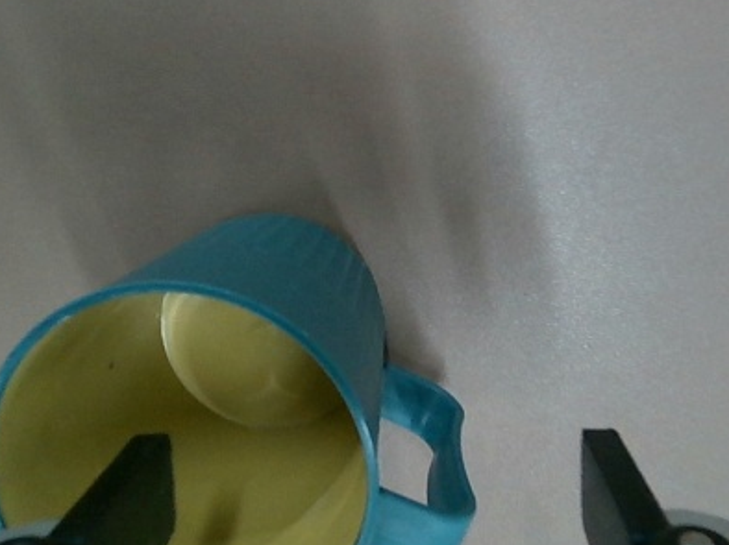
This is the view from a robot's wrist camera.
**How far ahead of your fingertips is the loop handle located at (439, 470), counting only the way the gripper faces, in centimeters? Reply in plain English.**
The loop handle located at (439, 470) is 2.5 centimeters ahead.

**wrist cam: the loop handle located at (439, 470) above or below the jaws' center line, how far
Give it in centimeters. Reply in plain English.**
About 2.0 centimeters down.

**On which side, left or right, of the fingers is the loop handle located at (439, 470)? Reply in plain English.**
Right for the loop handle located at (439, 470).

